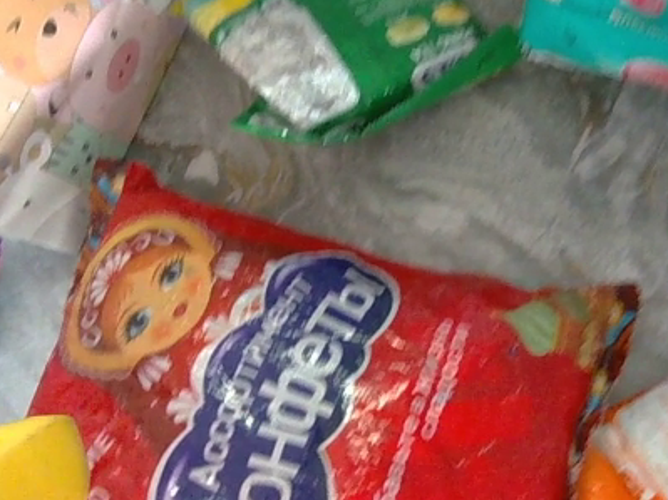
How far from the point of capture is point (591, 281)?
26.2 centimetres

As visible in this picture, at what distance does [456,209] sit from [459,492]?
126 millimetres

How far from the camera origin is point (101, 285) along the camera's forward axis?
27.1cm

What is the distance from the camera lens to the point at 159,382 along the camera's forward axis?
238mm

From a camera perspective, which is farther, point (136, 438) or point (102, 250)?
point (102, 250)

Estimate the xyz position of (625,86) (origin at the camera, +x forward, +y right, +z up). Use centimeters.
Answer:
(27.3, 12.9, 7.2)

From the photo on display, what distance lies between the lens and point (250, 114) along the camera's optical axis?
0.941ft

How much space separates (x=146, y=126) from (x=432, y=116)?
0.166 meters

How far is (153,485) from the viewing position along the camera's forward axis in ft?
0.732

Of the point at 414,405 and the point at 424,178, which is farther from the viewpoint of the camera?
the point at 424,178

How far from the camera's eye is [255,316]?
241 mm

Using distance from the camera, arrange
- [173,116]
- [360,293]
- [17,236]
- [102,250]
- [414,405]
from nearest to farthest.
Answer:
[414,405], [360,293], [102,250], [17,236], [173,116]

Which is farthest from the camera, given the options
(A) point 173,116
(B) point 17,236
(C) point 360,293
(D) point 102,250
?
(A) point 173,116

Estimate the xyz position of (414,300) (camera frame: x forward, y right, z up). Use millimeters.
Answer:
(237, 29, -18)

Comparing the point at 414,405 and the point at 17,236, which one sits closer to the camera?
the point at 414,405

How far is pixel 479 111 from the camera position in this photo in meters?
0.297

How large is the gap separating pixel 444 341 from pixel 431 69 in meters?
0.119

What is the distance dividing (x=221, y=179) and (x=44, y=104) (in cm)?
8.8

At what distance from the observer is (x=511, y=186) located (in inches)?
11.17

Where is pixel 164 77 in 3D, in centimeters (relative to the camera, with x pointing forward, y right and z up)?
(37.6, -9.6, 9.8)

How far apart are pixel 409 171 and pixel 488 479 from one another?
144mm

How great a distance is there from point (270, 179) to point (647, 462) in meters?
0.210

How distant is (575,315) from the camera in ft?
0.788
